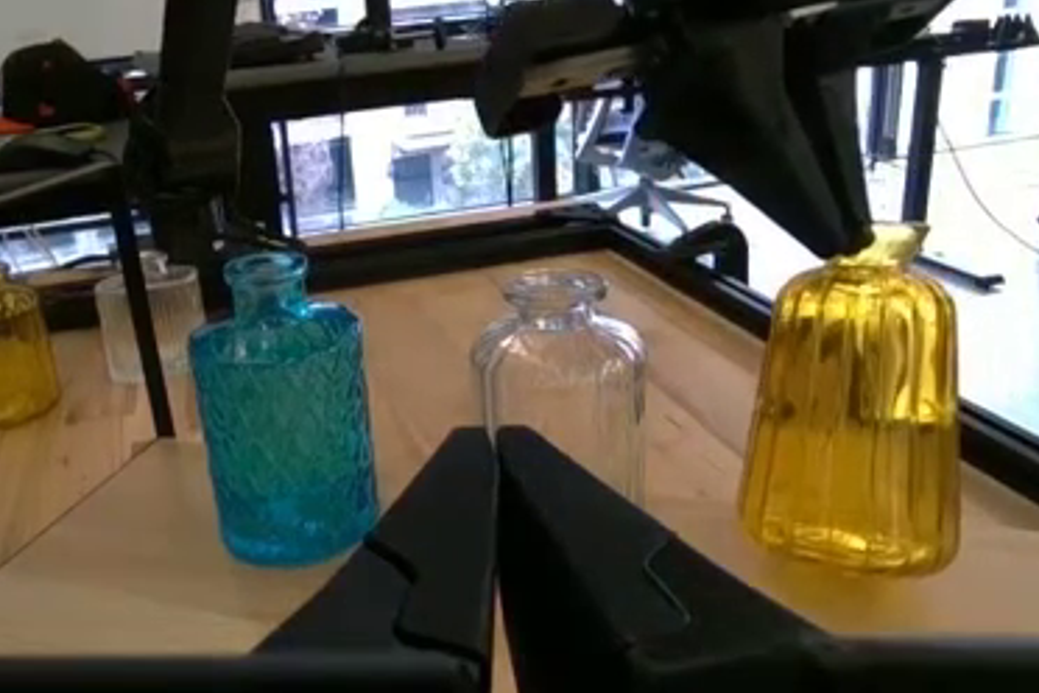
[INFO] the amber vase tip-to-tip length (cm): 10.4
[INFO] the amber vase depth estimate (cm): 28.7
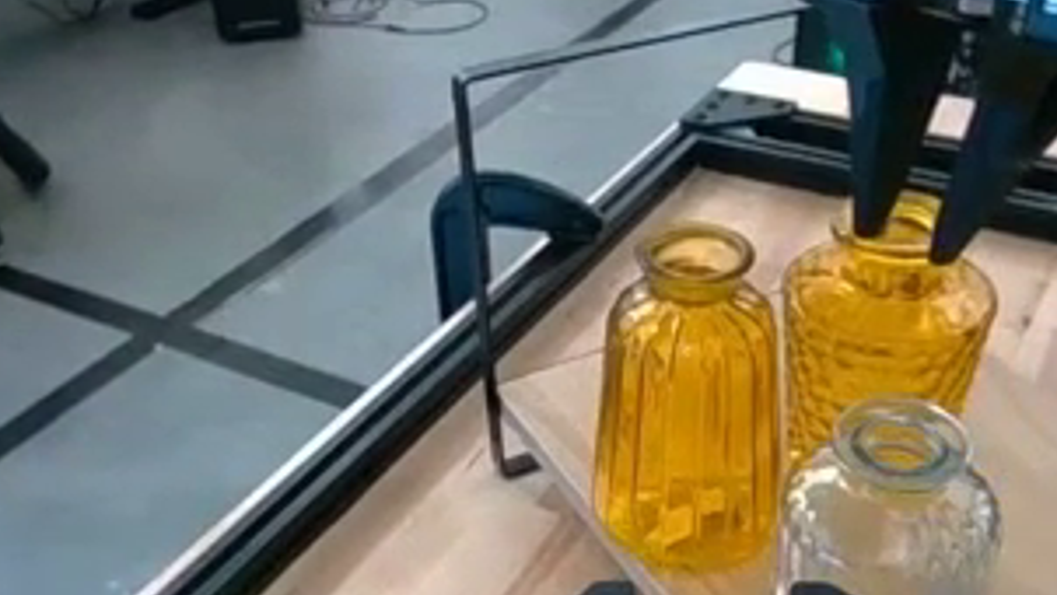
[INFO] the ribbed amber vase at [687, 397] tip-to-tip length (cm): 11.9
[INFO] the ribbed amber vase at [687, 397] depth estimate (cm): 35.9
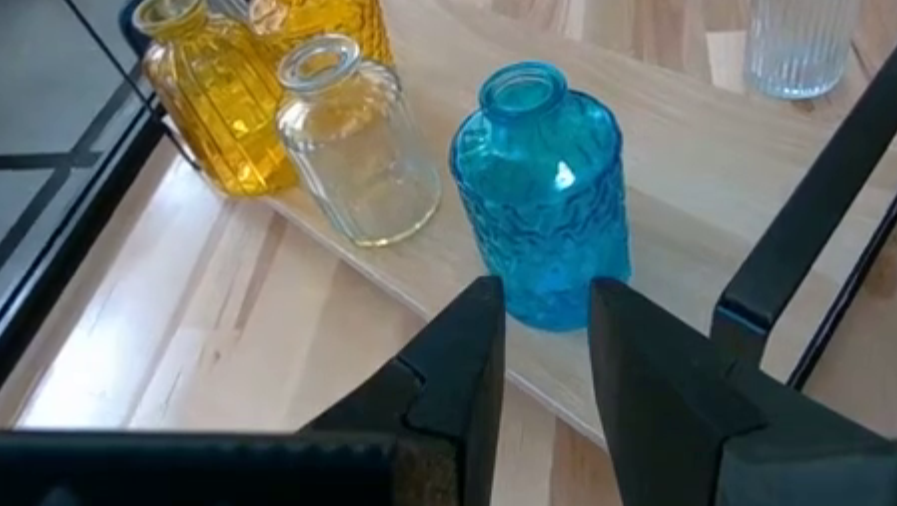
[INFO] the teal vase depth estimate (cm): 22.3
